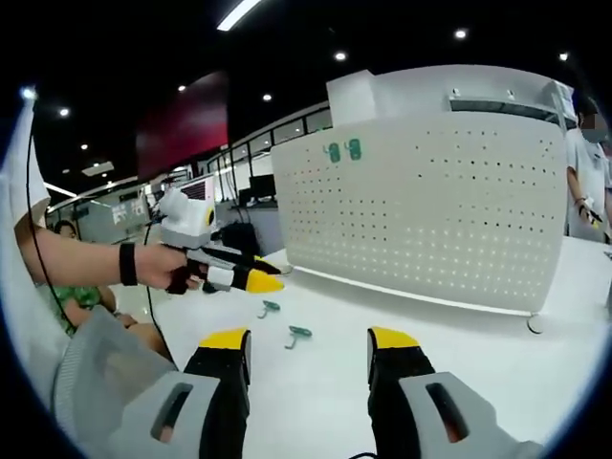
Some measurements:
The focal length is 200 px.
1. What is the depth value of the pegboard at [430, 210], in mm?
318
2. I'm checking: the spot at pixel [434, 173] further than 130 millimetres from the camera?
yes
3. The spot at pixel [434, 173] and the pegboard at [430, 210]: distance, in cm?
6.9
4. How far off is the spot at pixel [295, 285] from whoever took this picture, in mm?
523
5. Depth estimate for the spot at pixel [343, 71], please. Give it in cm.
234.4
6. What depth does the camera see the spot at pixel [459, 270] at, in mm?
305
